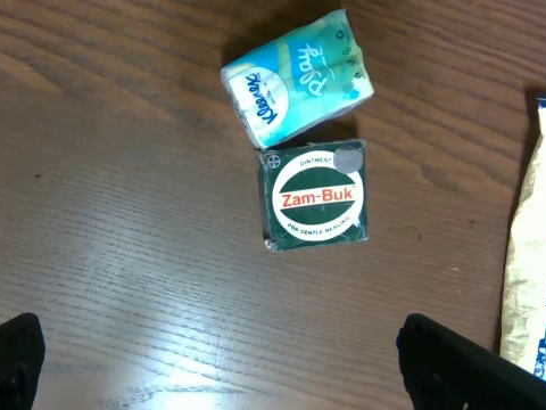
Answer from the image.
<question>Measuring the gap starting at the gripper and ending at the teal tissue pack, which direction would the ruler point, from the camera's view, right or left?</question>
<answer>Right</answer>
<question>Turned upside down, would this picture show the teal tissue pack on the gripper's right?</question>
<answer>No</answer>
